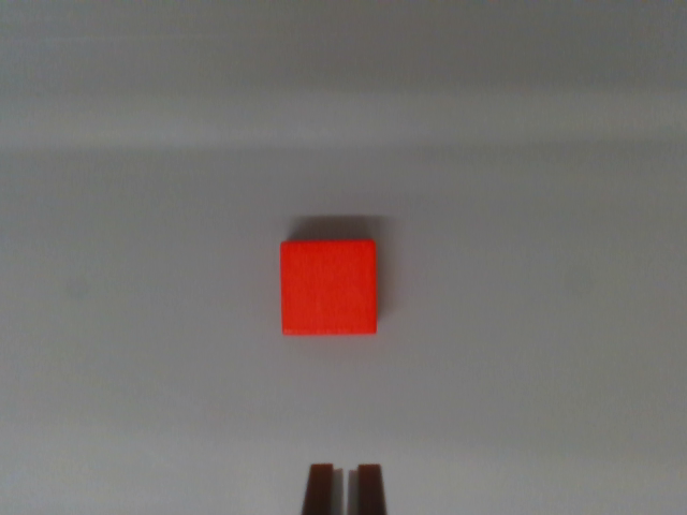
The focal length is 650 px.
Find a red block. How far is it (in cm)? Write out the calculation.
Position in the image: (327, 276)
Edges: (281, 288), (375, 286)
Apparent size = √((375 − 281)² + (288 − 286)²) = 94 px
Real size ≈ 4.4 cm
Depth = focal length × real size ÷ apparent size = 650 × 4.4 ÷ 94 = 30.4 cm
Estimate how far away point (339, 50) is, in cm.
31.8
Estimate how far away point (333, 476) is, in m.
0.140
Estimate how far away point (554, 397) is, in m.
0.330
